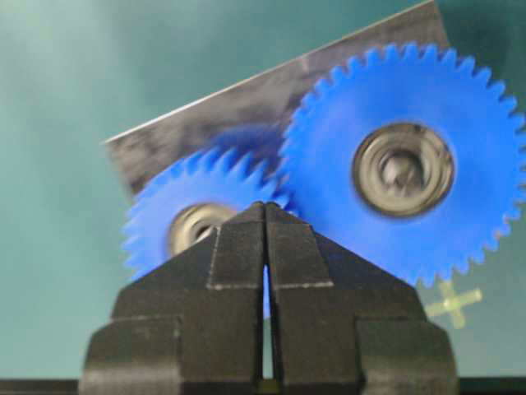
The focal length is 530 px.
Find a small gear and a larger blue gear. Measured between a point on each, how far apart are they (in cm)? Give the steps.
Small gear: pixel (209, 185), depth ≈ 17.7 cm
Larger blue gear: pixel (415, 84), depth ≈ 16.8 cm
Offset in the image plane ≈ 7.3 cm
Depth offset = 17.7 − 16.8 = 0.9 cm
Distance = √(offset in the image plane² + depth offset²) = √(7.3² + 0.9²) = 7.4 cm
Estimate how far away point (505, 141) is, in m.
0.17
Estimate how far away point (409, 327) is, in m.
0.08
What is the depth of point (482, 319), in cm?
25.4
